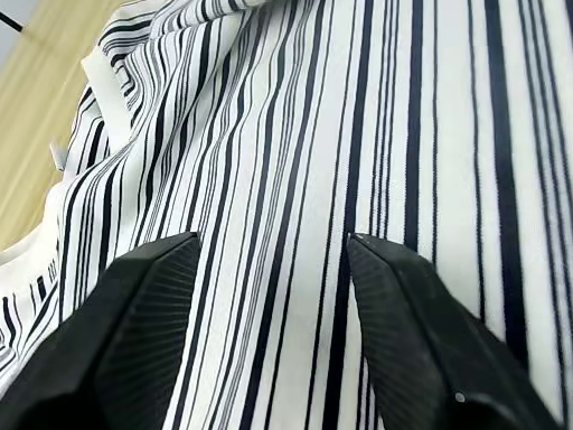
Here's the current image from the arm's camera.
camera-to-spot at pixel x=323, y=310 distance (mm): 109
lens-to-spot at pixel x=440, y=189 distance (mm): 100
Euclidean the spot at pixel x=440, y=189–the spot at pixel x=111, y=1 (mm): 410
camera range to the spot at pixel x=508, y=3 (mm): 110
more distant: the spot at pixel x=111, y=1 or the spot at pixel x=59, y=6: spot at pixel x=59, y=6
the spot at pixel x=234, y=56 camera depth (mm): 187
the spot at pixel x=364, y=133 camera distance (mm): 125
